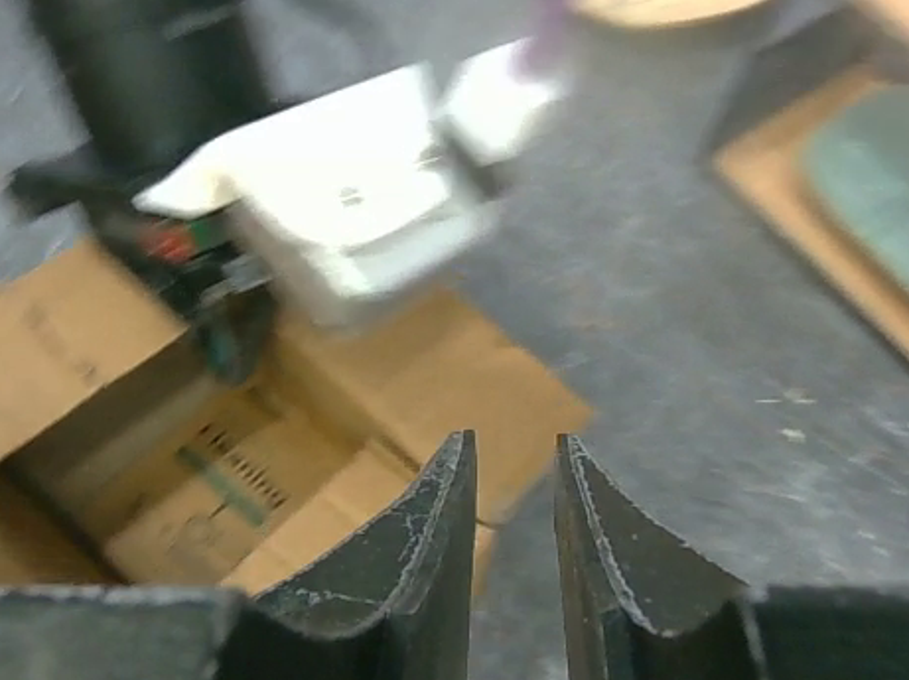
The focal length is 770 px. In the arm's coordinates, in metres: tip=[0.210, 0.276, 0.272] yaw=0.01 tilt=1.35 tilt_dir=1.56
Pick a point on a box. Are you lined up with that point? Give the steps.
Box: pixel (71, 450)
Going straight down, the gripper lands at: (481, 633)
Gap right in the picture ≈ -0.177 m
Gap up in the picture ≈ 0.063 m
Picture right, in the arm's axes = (cos(yaw), sin(yaw)) = (cos(0.01), sin(0.01)) = (1.000, 0.010)
Picture up, in the arm's axes = (-sin(yaw), cos(yaw)) = (-0.010, 1.000)
Move = gap right × picture right + gap up × picture up = -0.177 × (1.000, 0.010) + 0.063 × (-0.010, 1.000) = (-0.178, 0.061) m
Goal = tip + move = (0.210, 0.276) + (-0.178, 0.061) = (0.032, 0.337) m
Length of the move = √((-0.178)² + 0.061²) = 0.188 m
Lined up (within 0.02 m)? 0.188 ≥ 0.02, so no
